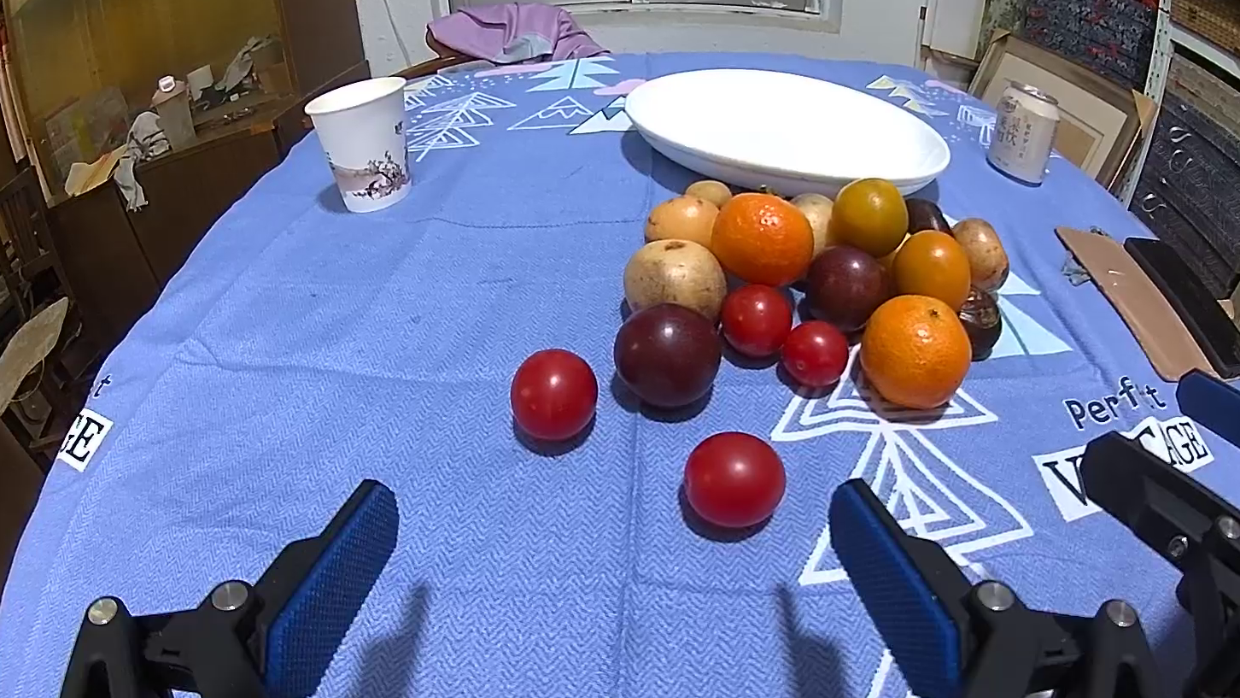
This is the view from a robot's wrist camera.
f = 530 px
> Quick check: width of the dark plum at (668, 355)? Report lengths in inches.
1.5 inches
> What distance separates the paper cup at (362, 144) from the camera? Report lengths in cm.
30.3 centimetres
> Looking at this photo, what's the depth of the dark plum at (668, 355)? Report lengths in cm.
18.2 centimetres
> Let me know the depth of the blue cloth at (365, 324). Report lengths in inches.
9.5 inches
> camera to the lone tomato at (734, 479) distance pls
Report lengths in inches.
5.8 inches
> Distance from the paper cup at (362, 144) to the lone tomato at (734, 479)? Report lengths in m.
0.306 metres
